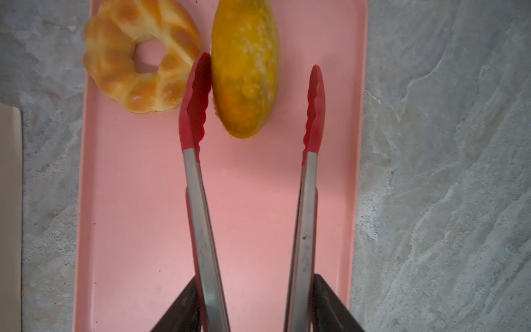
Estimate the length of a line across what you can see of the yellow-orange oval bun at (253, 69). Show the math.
Actual size ≈ 4.3 cm
Endpoints: (211, 69), (278, 69)
Size in the image = 278 - 211 = 67 px
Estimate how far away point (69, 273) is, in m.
0.192
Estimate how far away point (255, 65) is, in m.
0.113
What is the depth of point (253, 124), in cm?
12.2
